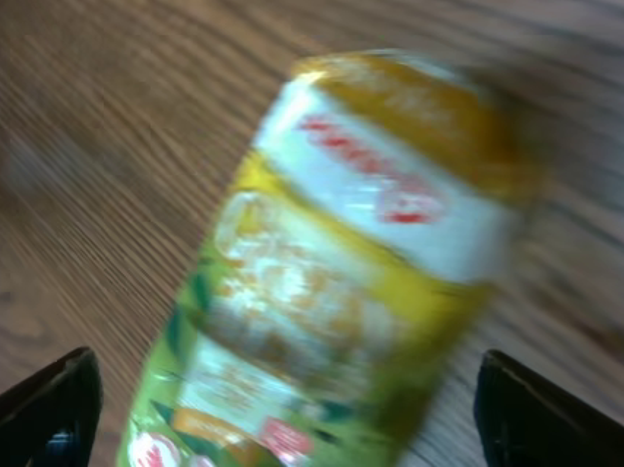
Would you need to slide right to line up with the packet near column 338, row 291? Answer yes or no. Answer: yes
